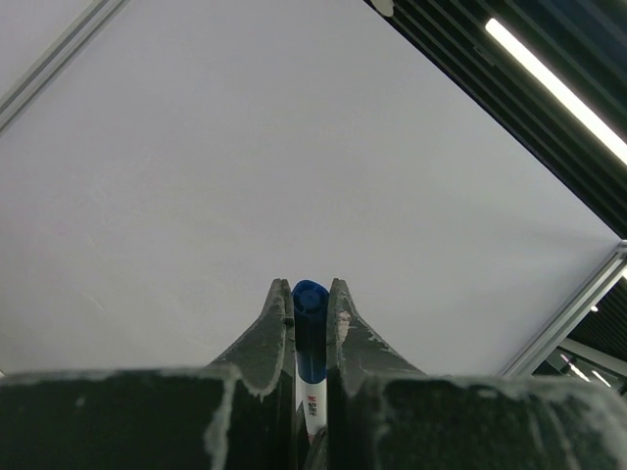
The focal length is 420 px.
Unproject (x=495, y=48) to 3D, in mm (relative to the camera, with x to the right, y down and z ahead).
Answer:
(983, -1009, 2261)

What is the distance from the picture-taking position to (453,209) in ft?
2.534

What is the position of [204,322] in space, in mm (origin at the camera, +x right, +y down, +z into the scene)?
(-202, 162, 785)

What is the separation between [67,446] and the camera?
31 millimetres

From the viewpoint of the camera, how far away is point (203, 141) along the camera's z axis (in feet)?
2.590

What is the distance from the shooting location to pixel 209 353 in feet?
2.572

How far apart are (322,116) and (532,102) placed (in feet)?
6.619

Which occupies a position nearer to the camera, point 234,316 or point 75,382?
point 75,382

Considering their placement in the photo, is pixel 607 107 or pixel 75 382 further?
pixel 607 107

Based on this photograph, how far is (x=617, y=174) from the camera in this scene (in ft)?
7.311

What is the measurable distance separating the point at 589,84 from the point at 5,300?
92.19 inches

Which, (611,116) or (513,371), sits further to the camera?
(611,116)

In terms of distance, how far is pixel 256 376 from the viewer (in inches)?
2.79

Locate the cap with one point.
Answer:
(309, 334)

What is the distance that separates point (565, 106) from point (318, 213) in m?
1.973

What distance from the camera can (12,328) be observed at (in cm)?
78.9

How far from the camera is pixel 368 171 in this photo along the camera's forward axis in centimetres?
77.9

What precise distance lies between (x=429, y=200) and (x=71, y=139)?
2.225ft
